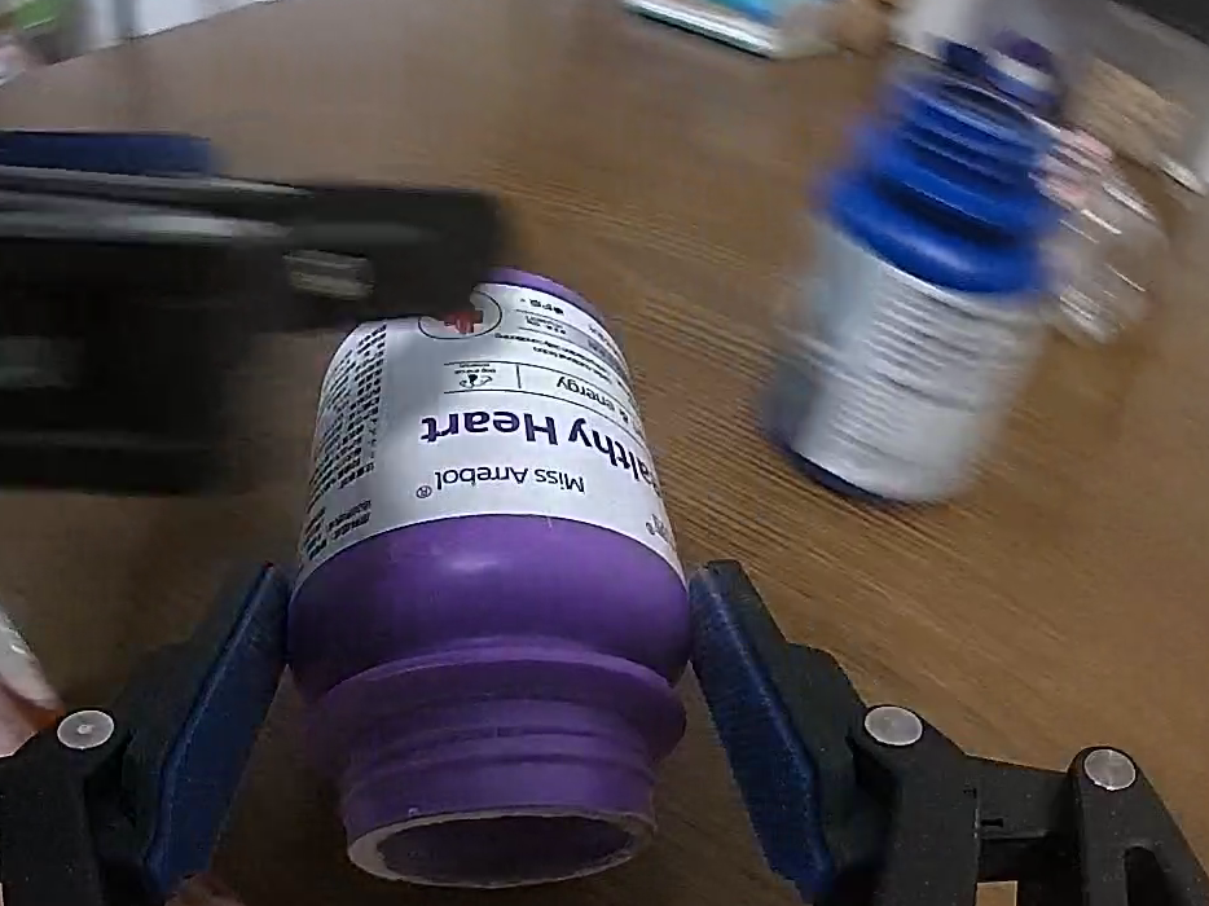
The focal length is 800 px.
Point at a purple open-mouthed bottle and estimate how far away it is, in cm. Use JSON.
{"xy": [489, 602], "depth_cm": 9.3}
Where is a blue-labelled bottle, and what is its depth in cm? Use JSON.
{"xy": [914, 321], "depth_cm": 15.8}
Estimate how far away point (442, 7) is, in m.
0.570
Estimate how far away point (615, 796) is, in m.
0.082
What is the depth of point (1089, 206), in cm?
23.3
